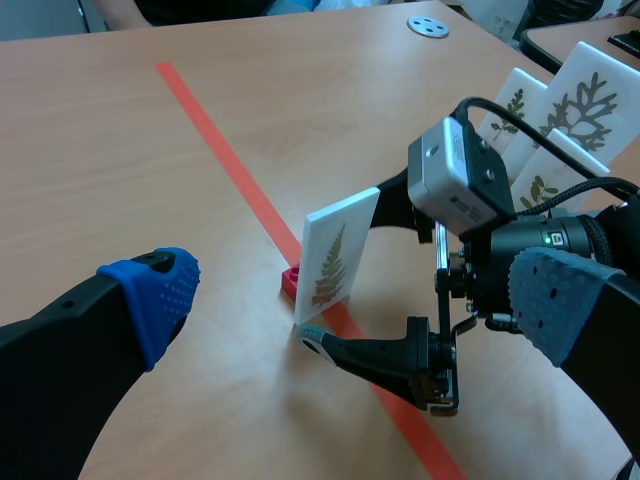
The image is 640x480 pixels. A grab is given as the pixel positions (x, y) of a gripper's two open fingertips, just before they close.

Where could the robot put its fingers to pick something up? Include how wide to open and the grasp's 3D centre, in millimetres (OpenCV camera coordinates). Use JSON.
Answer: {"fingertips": [[286, 255], [380, 219]], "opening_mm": 72, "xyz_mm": [8, -7, 251]}

